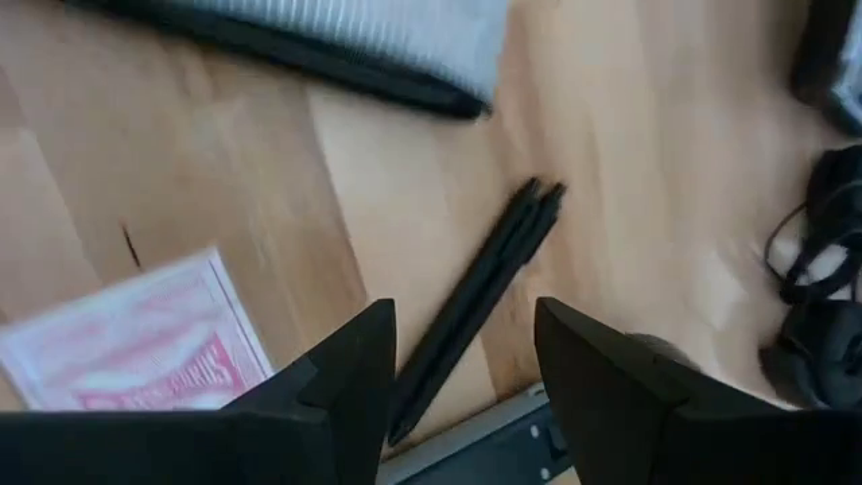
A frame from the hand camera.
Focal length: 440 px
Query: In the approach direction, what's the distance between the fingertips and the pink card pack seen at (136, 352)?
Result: 2.4 centimetres.
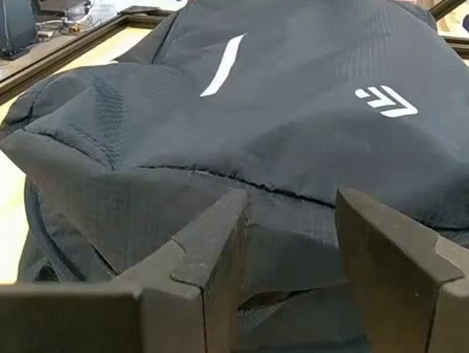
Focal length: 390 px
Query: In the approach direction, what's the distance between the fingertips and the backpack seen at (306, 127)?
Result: 5.4 centimetres.
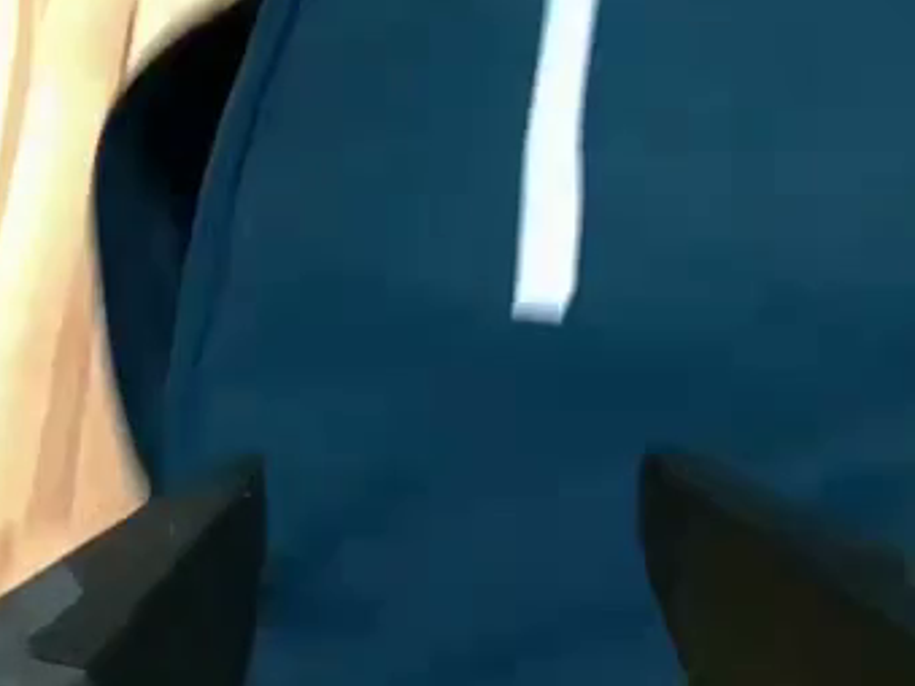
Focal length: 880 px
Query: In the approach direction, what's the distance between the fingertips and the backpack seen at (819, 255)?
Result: 10.7 centimetres.
